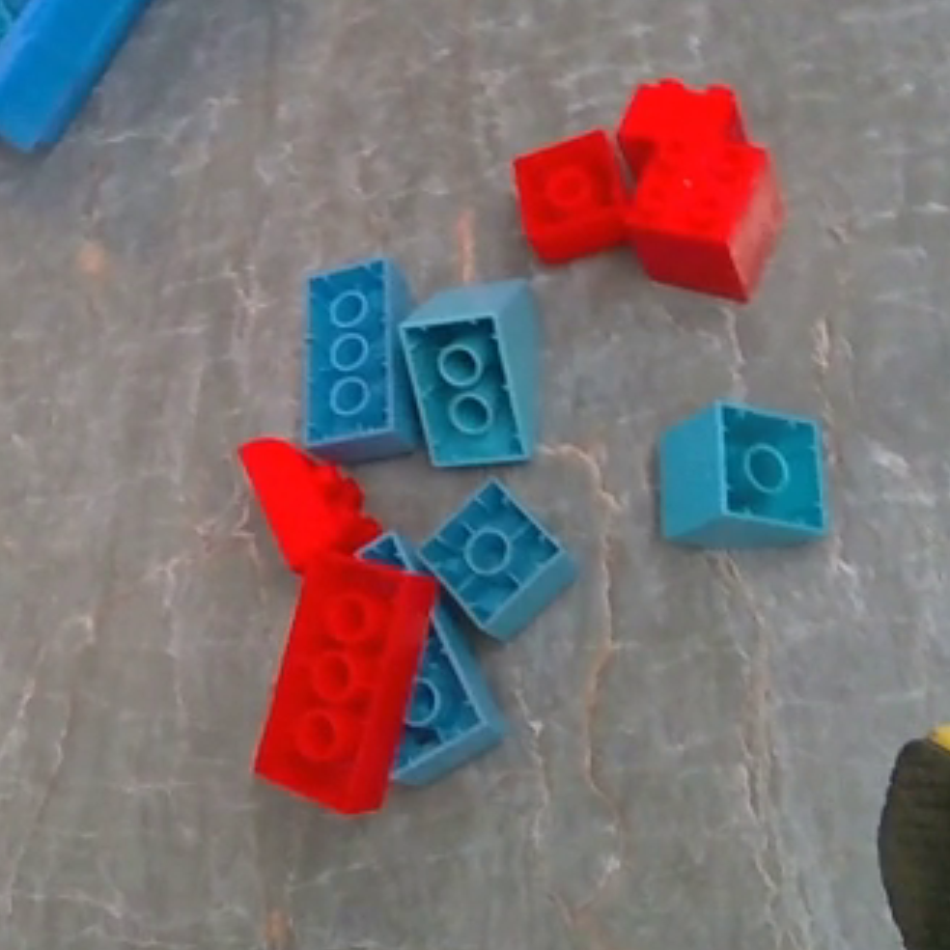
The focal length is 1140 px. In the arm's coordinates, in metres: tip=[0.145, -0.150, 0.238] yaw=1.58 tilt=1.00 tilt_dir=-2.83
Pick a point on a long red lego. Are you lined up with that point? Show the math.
Long red lego: at (357, 627)
Spot straight below the gripper: (746, 883)
Gap right in the image ≈ -0.085 m
Gap up in the image ≈ 0.064 m
Image right, in the arm's axes = (cos(yaw), sin(yaw)) = (cos(1.58), sin(1.58)) = (-0.009, 1.000)
Image up, in the arm's axes = (-sin(yaw), cos(yaw)) = (-1.000, -0.009)
Move = gap right × image right + gap up × image up = -0.085 × (-0.009, 1.000) + 0.064 × (-1.000, -0.009) = (-0.063, -0.086) m
New position = tip + move = (0.145, -0.150) + (-0.063, -0.086) = (0.082, -0.236) m
Length of the move = √((-0.063)² + (-0.086)²) = 0.107 m
Lined up (within 0.02 m)? 0.107 ≥ 0.02, so no
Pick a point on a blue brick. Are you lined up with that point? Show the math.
Blue brick: at (737, 467)
Spot straight below the gripper: (746, 883)
Gap right in the image ≈ 0.017 m
Gap up in the image ≈ 0.099 m
Image right, in the arm's axes = (cos(yaw), sin(yaw)) = (cos(1.58), sin(1.58)) = (-0.009, 1.000)
Image up, in the arm's axes = (-sin(yaw), cos(yaw)) = (-1.000, -0.009)
Move = gap right × image right + gap up × image up = 0.017 × (-0.009, 1.000) + 0.099 × (-1.000, -0.009) = (-0.099, 0.016) m
New position = tip + move = (0.145, -0.150) + (-0.099, 0.016) = (0.046, -0.134) m
Length of the move = √((-0.099)² + 0.016²) = 0.100 m
Lined up (within 0.02 m)? 0.100 ≥ 0.02, so no
